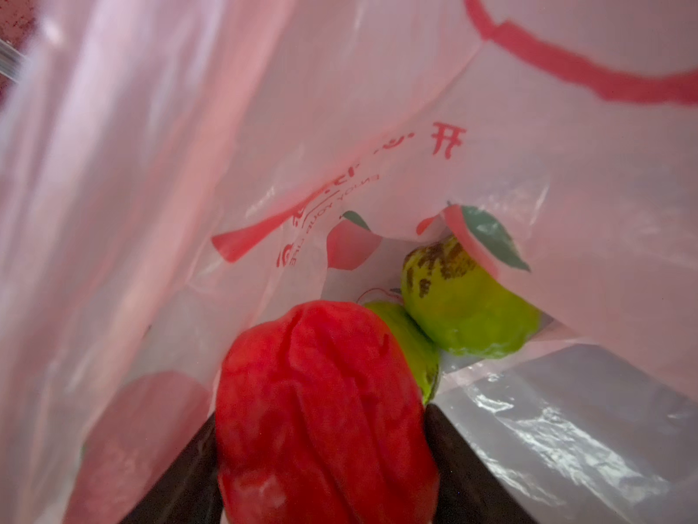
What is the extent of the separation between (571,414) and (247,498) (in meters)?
0.201

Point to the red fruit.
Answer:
[325, 408]

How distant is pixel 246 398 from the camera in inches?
2.74

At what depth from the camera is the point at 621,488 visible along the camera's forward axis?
0.177 meters

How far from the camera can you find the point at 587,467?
0.183 meters

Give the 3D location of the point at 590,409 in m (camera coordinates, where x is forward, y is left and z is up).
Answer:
(0.188, -0.140, -0.080)

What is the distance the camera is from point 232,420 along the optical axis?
2.75 inches

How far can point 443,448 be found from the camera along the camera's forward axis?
0.233ft

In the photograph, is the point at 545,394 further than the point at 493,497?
Yes

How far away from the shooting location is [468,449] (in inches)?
2.74

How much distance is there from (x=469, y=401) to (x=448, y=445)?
0.512ft

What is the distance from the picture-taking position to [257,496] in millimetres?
64

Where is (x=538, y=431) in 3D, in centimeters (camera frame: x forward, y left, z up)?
(19.3, -11.4, -9.6)

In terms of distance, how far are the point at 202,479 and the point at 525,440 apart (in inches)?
7.85

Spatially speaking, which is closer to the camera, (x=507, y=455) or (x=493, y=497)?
(x=493, y=497)

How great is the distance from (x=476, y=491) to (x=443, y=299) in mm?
95

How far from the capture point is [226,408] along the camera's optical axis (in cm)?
7.0
